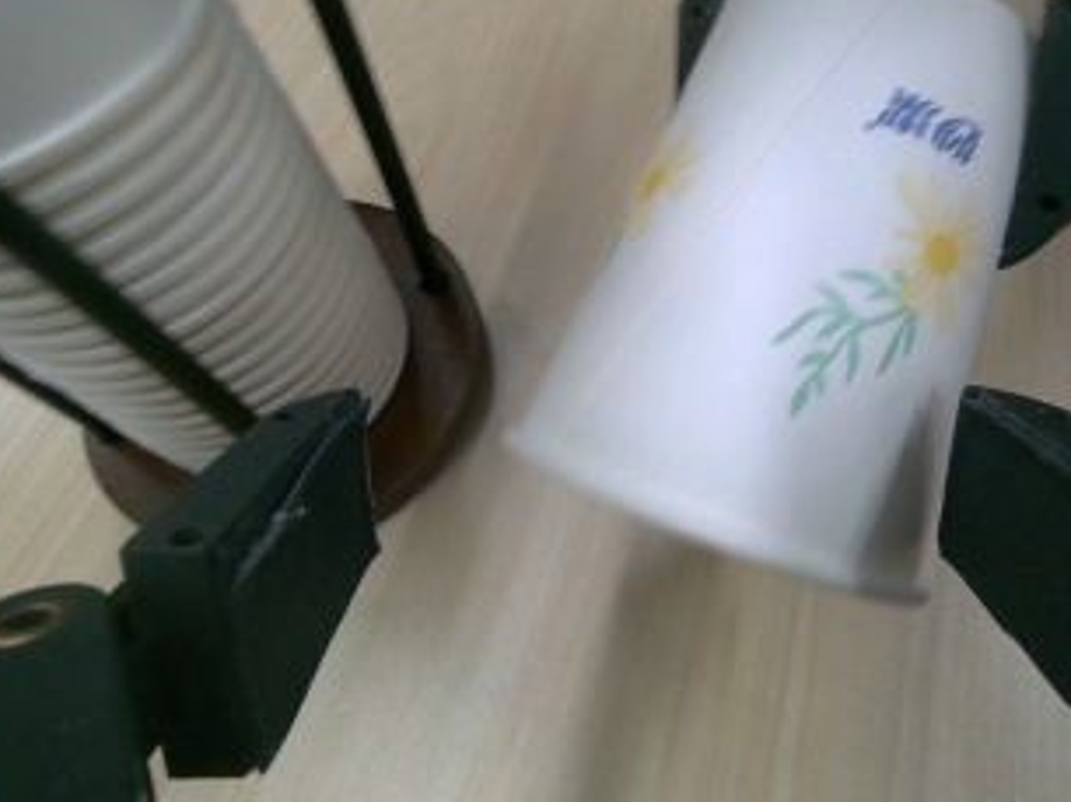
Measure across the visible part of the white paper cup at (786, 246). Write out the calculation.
True span ≈ 5.0 cm
Opposite edges: (637, 199), (981, 308)
Span in the image = sqrt((981 - 637)^2 + (308 - 199)^2) = 361 px
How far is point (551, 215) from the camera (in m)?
0.233
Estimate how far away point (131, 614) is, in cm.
6.5
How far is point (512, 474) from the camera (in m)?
0.192
